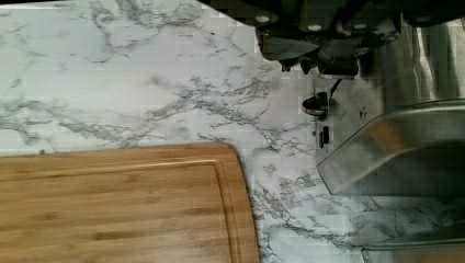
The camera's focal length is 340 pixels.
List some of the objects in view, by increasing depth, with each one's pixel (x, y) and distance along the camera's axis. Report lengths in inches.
1. stainless steel toaster: [397, 128], 8.0 in
2. wooden cutting board: [188, 203], 12.9 in

